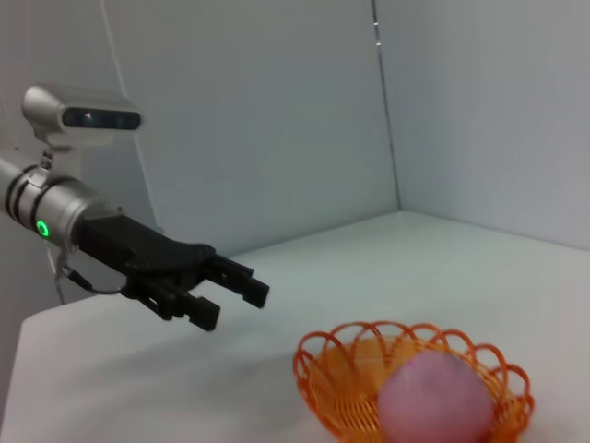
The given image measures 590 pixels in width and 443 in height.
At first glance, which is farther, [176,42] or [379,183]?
[379,183]

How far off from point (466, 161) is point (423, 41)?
17.9 cm

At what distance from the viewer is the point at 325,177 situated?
0.88m

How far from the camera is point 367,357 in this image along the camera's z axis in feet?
1.37

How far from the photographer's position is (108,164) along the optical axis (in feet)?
3.42

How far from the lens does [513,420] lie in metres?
0.30

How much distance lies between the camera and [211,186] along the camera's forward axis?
82.4 cm

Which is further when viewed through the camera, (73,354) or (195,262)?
(73,354)

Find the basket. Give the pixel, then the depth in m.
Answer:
(323, 365), 0.403 m

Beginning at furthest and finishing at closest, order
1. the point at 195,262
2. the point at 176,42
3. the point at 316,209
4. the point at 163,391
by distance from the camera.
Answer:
1. the point at 316,209
2. the point at 176,42
3. the point at 163,391
4. the point at 195,262

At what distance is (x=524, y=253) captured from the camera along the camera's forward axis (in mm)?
638

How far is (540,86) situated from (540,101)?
0.052ft

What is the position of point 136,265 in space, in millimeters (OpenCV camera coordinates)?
(-113, 29, 385)

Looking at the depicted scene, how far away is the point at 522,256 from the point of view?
0.63 m

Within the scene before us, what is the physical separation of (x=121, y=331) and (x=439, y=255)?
38.2 cm

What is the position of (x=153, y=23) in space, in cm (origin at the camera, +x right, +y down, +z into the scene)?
(-20.1, -27.1, 76.5)

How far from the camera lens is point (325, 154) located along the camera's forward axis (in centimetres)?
87.8

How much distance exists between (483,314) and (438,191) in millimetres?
353
